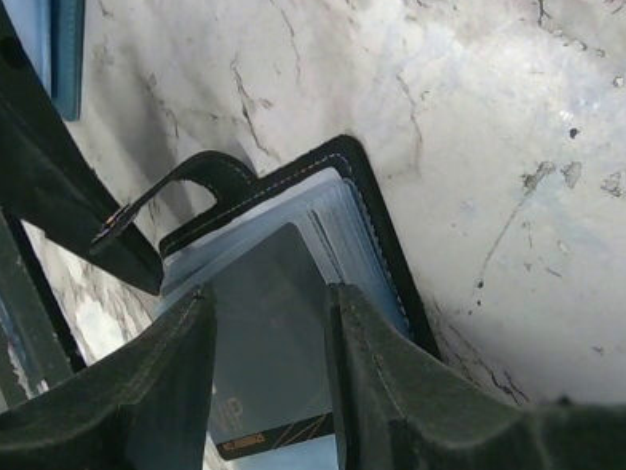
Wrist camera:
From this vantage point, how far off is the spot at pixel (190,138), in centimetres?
That's 20.8 cm.
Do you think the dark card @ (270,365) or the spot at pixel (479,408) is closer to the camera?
The closer one is the spot at pixel (479,408).
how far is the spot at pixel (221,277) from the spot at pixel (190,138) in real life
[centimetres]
~5.4 cm
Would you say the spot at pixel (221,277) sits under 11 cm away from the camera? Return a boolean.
False
